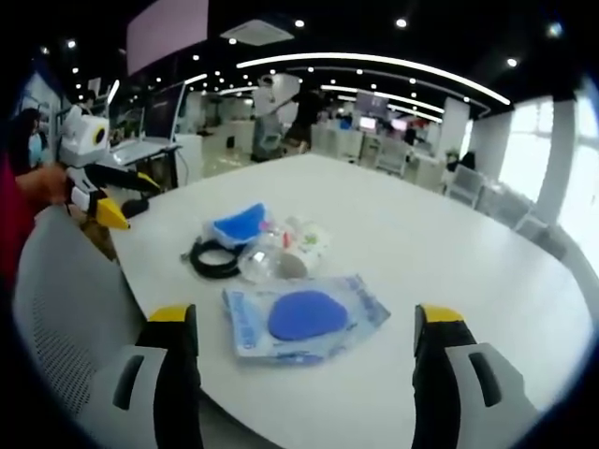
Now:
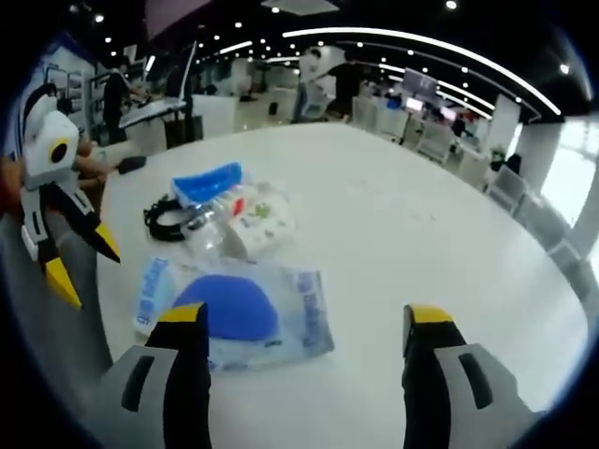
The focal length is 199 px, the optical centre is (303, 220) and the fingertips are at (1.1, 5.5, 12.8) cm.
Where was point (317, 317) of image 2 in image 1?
[371, 302]
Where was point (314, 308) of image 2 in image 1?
[367, 296]
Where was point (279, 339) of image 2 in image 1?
[354, 322]
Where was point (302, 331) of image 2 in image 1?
[365, 313]
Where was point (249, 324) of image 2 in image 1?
[329, 320]
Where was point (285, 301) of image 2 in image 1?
[347, 298]
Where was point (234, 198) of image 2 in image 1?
[280, 233]
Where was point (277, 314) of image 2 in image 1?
[345, 308]
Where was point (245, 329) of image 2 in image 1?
[328, 324]
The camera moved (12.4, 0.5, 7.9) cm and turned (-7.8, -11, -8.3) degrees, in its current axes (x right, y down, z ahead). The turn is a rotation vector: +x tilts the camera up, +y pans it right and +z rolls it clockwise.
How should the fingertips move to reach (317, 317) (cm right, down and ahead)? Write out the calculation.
In image 1: (371, 302)
Lens distortion: too large to triangulate
Depth ≈ 18.4 cm
Right of the camera ≈ 1.4 cm
Down from the camera ≈ 9.8 cm
Offset = (right, down, depth) − fingertips = (1.4, 9.8, 18.4) − (1.1, 5.5, 12.8) = (0.3, 4.3, 5.6) cm
If I closed now, would that point be between the fingertips? no
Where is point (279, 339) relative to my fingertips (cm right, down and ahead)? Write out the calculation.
In image 1: (354, 322)
Lens distortion: too large to triangulate
Depth ≈ 17.0 cm
Right of the camera ≈ -2.4 cm
Down from the camera ≈ 11.7 cm
Offset = (right, down, depth) − fingertips = (-2.4, 11.7, 17.0) − (1.1, 5.5, 12.8) = (-3.5, 6.2, 4.2) cm
If I closed now, would that point be between the fingertips? no
